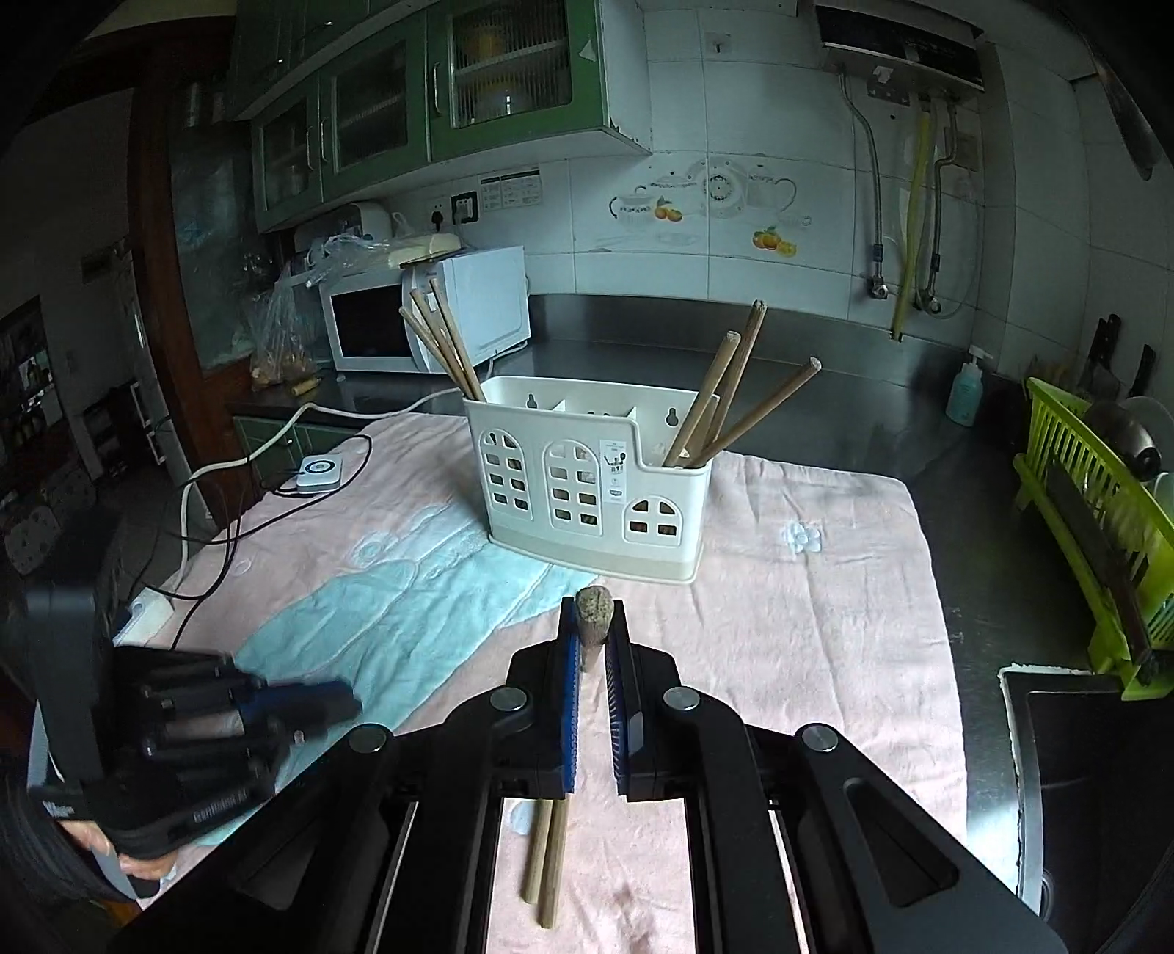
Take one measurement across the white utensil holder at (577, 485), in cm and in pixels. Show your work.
Physical size: about 15.6 cm
Opposite edges: (574, 566), (593, 382)
Size in pixels = sqrt((593 - 574)^2 + (566 - 382)^2) = 185 px
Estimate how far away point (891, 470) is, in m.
0.526
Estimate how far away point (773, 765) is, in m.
0.066
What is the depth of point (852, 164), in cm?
63.5
